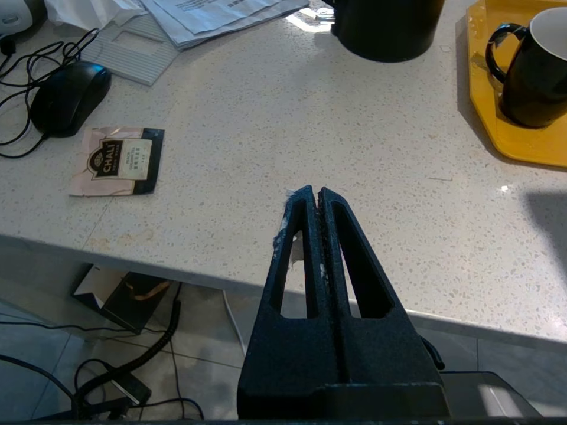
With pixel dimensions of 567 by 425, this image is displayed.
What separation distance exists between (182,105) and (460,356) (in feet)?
3.433

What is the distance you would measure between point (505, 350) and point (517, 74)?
3.258ft

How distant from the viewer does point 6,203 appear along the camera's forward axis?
0.412 meters

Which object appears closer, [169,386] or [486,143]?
[486,143]

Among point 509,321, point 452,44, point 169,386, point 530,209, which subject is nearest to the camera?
point 509,321

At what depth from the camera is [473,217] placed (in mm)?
384

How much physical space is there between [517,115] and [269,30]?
34.4cm

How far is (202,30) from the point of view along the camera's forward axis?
53.2 centimetres

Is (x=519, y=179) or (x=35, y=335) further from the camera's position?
(x=35, y=335)

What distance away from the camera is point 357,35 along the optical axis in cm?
49.9

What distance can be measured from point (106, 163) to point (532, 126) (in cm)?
48.6

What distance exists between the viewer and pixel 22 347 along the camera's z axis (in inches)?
48.52

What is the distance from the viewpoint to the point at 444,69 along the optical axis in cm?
50.0

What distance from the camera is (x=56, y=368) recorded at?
1.187 m

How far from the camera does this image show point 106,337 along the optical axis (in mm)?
1236

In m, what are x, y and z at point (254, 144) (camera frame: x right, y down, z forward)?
(-0.034, -0.078, 0.438)

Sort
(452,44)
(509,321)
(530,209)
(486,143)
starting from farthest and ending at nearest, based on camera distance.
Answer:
(452,44) > (486,143) > (530,209) > (509,321)

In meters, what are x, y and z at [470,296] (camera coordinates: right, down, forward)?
(0.168, 0.076, 0.342)

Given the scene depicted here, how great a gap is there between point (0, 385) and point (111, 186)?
118.0cm

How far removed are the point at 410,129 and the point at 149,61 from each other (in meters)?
0.351

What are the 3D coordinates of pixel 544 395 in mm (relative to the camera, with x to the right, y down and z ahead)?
(742, 522, 1069)

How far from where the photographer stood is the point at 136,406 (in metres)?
1.100
